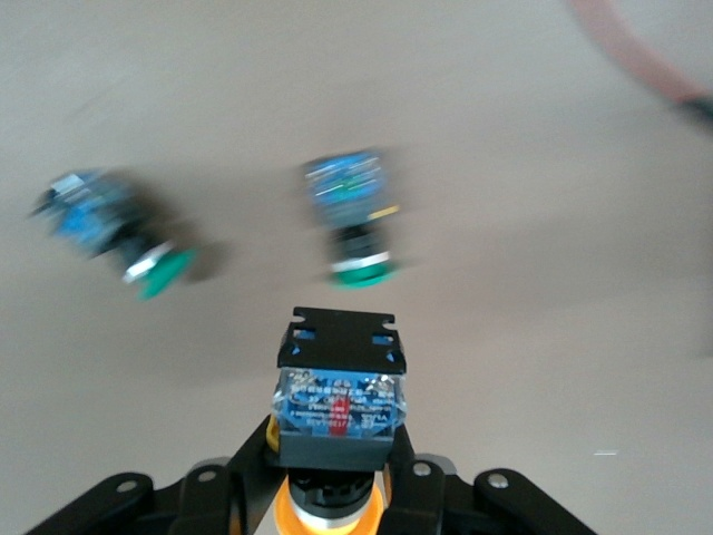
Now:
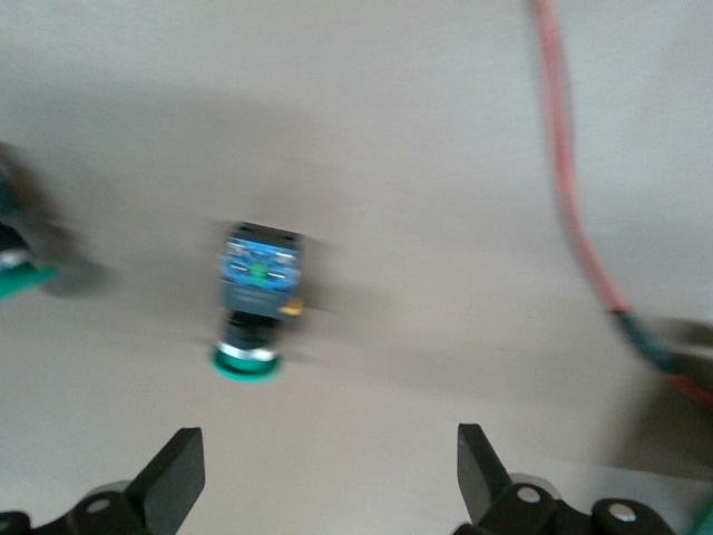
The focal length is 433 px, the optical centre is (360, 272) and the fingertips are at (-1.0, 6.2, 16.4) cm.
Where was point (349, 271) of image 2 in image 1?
[426, 164]
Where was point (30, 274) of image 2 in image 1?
[171, 265]
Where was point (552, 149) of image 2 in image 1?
out of view
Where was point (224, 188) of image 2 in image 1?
[299, 132]
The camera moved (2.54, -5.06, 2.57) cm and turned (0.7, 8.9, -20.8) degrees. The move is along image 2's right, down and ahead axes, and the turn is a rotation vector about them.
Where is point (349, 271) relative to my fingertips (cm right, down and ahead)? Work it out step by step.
In image 1: (426, 164)
Lens distortion: small
With the camera's turn undone = (426, 164) rotated by (-0.7, -8.9, 20.8) degrees = (392, 189)
Shift in y = 189 - 271 = -82 px
Pixels from centre = 189 - 272 = -83 px
Depth = (focal length * move down - pixels from centre * move ahead) / shift = (433 * (-5.06) - (-83) * 2.57) / (-82) = (-2190.98 - (-213.31)) / (-82) = -1977.67 / (-82) = 24.1 cm
Right of the camera = (x - centre x) * depth / focal length = (349 - 360) * 24.1 / 433 = -0.6 cm
Down from the camera = (y - centre y) * depth / focal length = (271 - 272) * 24.1 / 433 = -0.1 cm
Offset = (right, down, depth) - fingertips = (-0.6, -0.1, 24.1) - (-1.0, 6.2, 16.4) = (0.4, -6.3, 7.7) cm
Between the fingers? no
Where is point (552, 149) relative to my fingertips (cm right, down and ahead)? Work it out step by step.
In image 1: out of view, so can't triangulate
Estimated depth ≈ 21.9 cm
Right of the camera = (x - centre x) * depth / focal length = (552 - 360) * 21.9 / 433 = 9.7 cm
Down from the camera = (y - centre y) * depth / focal length = (149 - 272) * 21.9 / 433 = -6.2 cm
Offset = (right, down, depth) - fingertips = (9.7, -6.2, 21.9) - (-1.0, 6.2, 16.4) = (10.7, -12.4, 5.5) cm
Between the fingers? no
